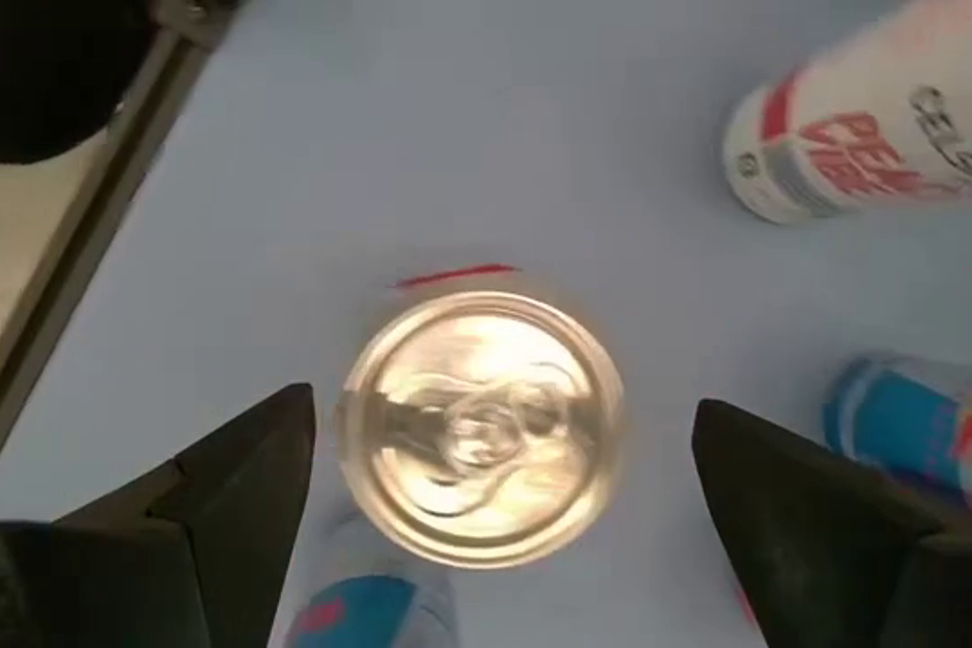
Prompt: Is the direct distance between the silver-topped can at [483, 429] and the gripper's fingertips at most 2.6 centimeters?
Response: Yes

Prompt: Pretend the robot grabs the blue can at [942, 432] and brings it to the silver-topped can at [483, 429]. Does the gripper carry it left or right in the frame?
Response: left

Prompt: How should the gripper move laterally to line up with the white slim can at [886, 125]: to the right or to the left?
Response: right

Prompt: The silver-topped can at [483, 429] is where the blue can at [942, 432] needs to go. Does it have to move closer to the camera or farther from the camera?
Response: closer

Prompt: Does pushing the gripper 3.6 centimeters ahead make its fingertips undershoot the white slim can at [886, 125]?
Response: Yes

